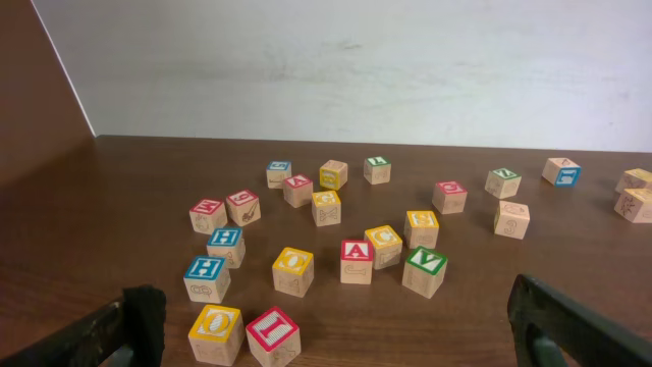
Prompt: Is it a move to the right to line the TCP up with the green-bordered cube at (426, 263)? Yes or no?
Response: yes

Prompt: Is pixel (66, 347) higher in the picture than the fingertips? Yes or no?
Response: no

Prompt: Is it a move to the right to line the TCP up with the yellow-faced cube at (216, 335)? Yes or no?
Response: no

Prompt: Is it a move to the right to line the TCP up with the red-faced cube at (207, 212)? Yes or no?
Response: no

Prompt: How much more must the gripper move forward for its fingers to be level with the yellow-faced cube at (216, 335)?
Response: about 96 millimeters

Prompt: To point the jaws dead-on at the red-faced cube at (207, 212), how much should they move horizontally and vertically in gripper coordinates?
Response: left: 137 millimeters; down: 125 millimeters

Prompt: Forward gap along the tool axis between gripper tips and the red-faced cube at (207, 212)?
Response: about 256 millimeters

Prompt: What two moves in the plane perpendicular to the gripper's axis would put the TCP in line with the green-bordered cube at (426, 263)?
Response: right: 92 millimeters; down: 127 millimeters

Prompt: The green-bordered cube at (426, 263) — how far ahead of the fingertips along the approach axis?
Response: about 170 millimeters

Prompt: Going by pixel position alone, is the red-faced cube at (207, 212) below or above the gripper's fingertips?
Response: above

